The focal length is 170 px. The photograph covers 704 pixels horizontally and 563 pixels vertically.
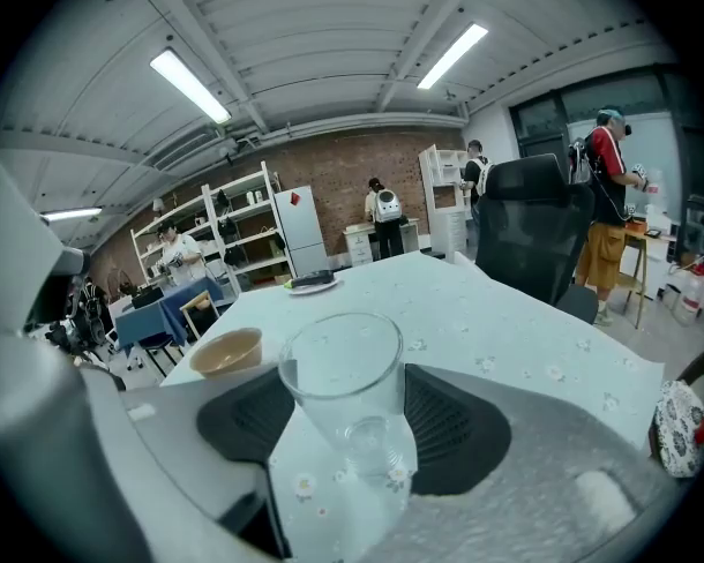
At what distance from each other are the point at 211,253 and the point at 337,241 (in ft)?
6.866

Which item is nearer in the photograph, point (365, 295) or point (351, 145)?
point (365, 295)

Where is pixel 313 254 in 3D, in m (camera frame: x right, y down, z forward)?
(-0.565, -0.397, 2.494)

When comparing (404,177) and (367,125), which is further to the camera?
(404,177)

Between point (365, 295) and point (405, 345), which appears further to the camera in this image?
point (365, 295)

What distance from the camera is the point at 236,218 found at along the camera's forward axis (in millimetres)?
2392

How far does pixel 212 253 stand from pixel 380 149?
3313mm

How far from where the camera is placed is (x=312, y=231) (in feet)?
7.841

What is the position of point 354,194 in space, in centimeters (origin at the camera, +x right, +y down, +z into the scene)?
(5.4, -152.6, 286.5)

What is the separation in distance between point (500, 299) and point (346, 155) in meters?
3.263

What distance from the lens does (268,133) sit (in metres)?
2.146

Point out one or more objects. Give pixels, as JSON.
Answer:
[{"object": "clear glass", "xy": [344, 365]}]

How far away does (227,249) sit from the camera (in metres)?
2.257

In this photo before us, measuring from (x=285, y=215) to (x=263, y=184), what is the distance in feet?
2.851

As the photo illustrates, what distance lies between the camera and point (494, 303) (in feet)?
0.852

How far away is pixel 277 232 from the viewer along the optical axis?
7.483 feet

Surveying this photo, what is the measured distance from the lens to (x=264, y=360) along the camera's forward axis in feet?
0.815

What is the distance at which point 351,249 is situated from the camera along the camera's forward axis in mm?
2636
